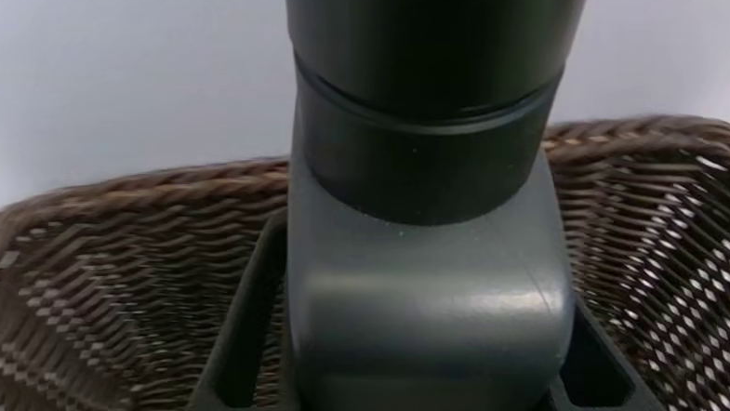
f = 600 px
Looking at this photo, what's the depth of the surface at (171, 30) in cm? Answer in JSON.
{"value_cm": 19.6}
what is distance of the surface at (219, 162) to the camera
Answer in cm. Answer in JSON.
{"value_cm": 23.4}
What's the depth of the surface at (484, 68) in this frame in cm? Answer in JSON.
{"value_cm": 5.9}
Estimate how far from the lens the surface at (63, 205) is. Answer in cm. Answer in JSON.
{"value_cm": 22.1}
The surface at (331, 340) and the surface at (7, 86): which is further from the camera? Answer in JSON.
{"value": "surface at (7, 86)"}
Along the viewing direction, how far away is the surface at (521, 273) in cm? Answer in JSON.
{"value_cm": 7.6}
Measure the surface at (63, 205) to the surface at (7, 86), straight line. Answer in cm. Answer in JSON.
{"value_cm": 4.6}
